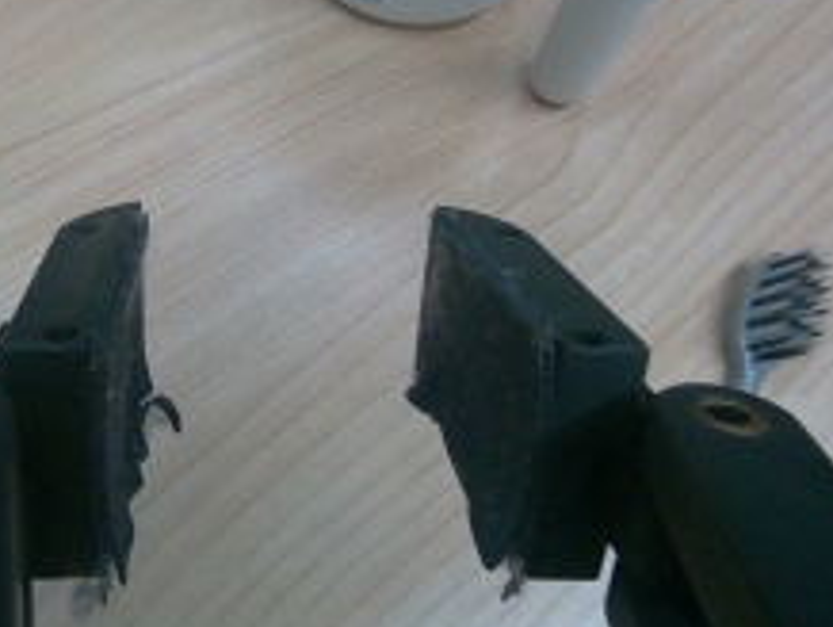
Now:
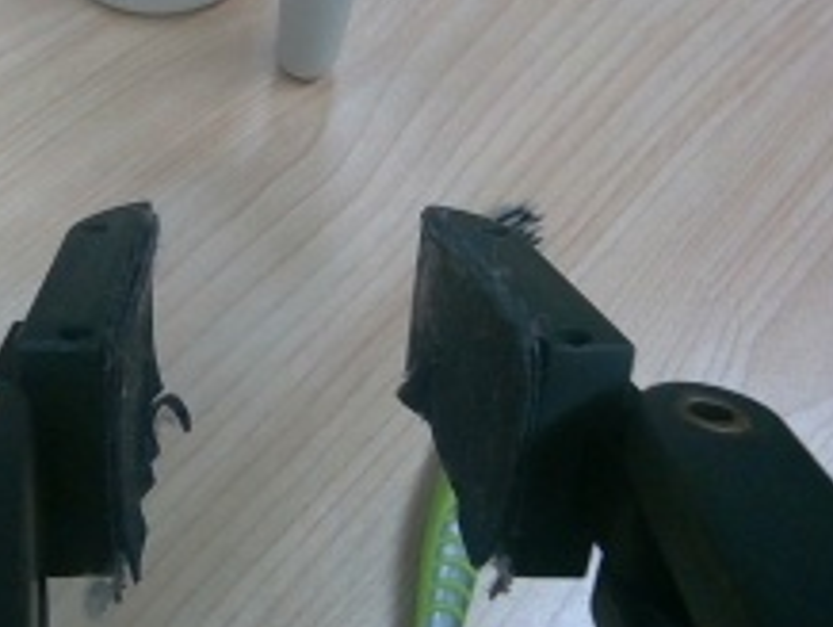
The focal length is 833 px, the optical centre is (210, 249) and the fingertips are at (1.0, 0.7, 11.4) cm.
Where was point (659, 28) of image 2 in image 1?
out of view
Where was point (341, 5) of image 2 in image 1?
[613, 33]
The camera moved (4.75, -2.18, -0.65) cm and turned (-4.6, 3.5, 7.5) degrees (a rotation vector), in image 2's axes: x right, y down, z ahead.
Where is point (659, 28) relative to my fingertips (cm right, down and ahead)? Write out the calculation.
In image 1: out of view, so can't triangulate
Depth ≈ 24.8 cm
Right of the camera = (x - centre x) * depth / focal length = (659 - 210) * 24.8 / 833 = 13.4 cm
Down from the camera = (y - centre y) * depth / focal length = (28 - 249) * 24.8 / 833 = -6.6 cm
From the fingertips = (right, down, depth) - fingertips = (13.4, -6.6, 24.8) - (1.0, 0.7, 11.4) = (12.4, -7.3, 13.4) cm
If I closed now, would that point be between the fingertips? no
